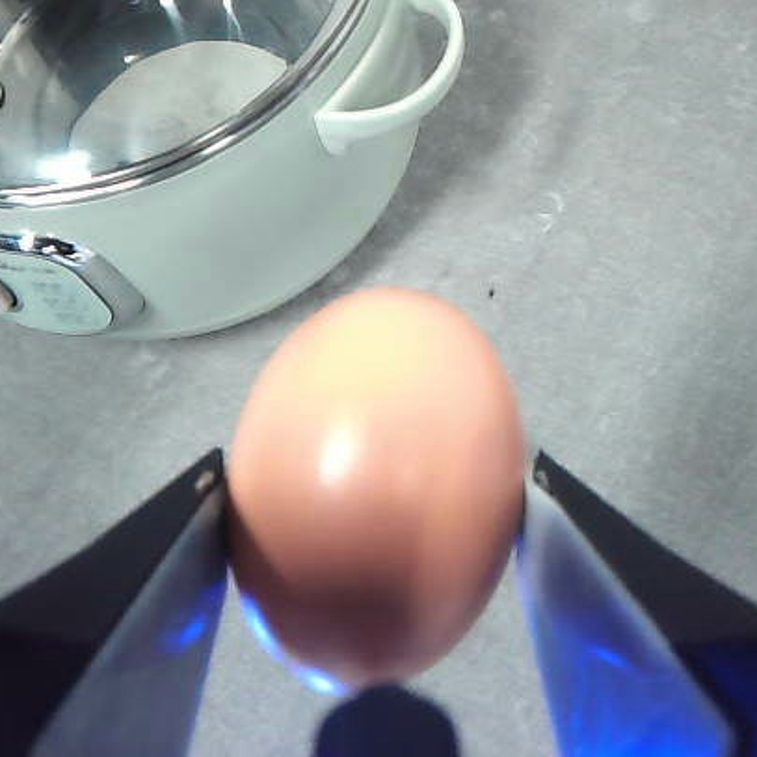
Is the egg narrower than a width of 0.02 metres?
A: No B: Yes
A
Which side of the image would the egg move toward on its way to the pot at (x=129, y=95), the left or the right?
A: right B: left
B
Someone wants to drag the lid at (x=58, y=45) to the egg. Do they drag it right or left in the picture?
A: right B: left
A
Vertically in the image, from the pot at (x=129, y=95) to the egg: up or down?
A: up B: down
B
